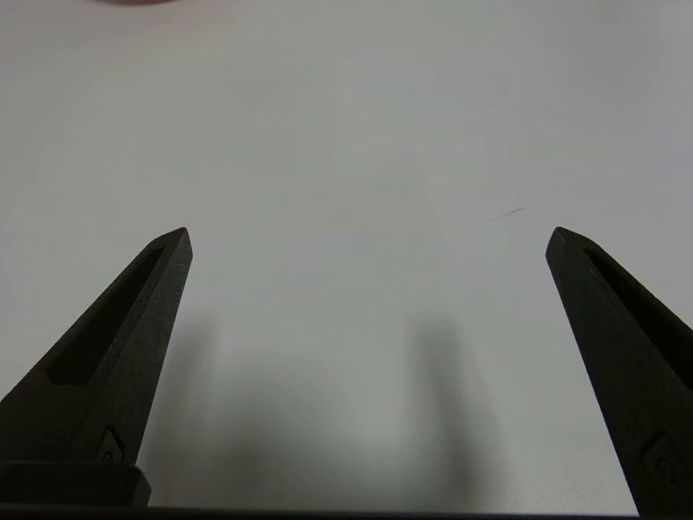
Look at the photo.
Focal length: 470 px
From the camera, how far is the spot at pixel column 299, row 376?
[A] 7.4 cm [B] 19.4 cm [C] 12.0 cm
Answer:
[B]
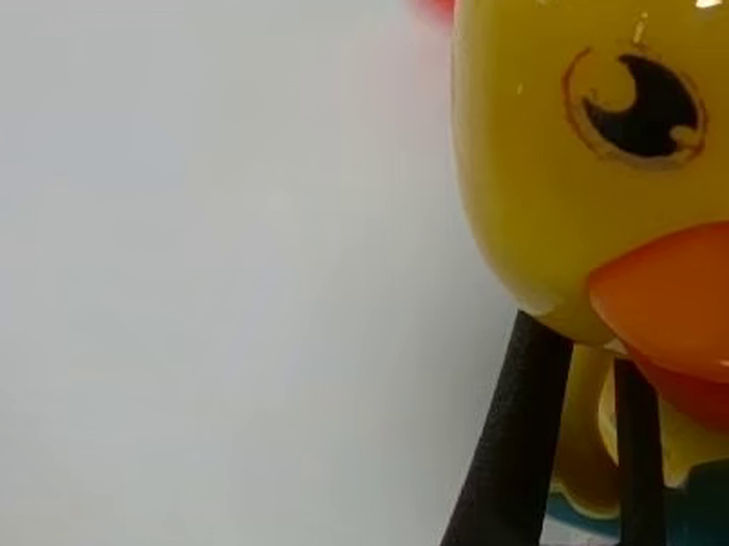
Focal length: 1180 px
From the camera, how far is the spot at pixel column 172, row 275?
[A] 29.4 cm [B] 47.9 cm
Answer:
[A]
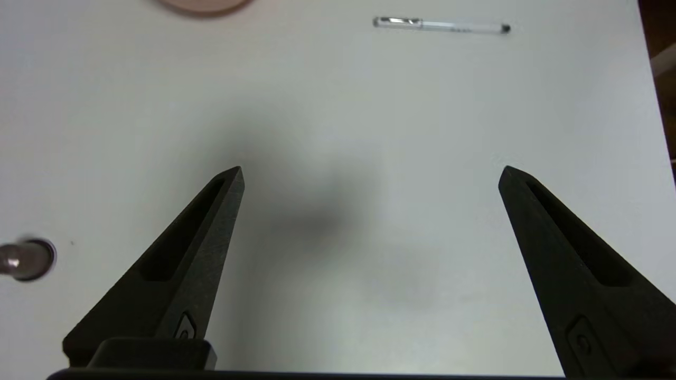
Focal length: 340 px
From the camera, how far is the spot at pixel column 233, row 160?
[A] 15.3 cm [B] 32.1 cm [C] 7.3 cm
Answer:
[B]
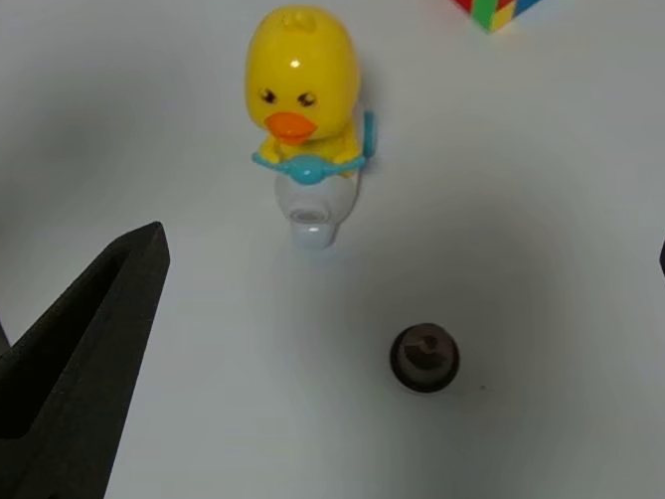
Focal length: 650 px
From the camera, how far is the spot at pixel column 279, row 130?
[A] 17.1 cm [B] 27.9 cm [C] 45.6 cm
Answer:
[B]
